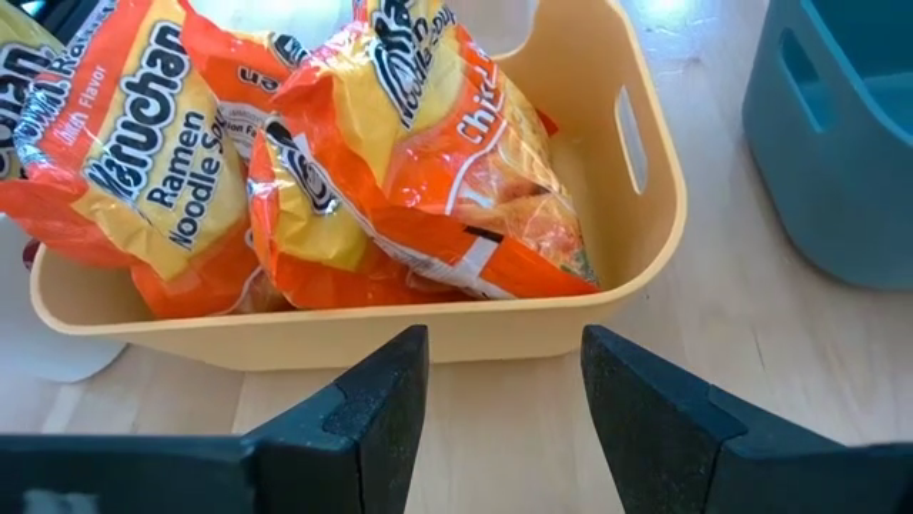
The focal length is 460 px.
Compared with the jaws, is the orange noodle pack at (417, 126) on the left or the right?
That's left.
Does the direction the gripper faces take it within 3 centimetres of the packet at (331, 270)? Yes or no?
no
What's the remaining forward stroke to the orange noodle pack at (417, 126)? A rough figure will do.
0.04 metres along the approach axis.
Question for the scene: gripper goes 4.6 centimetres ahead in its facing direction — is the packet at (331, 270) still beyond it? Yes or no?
no
